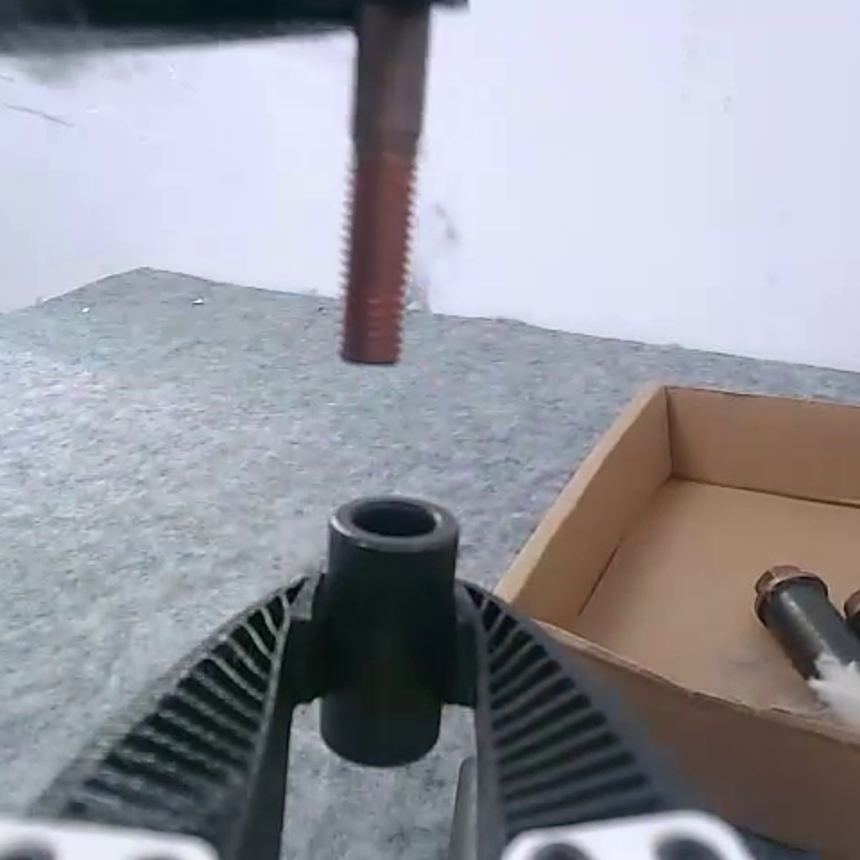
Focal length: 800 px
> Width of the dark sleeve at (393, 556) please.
~2.0 cm
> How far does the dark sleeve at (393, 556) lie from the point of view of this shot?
~10.7 cm
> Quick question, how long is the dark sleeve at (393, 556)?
~3.9 cm
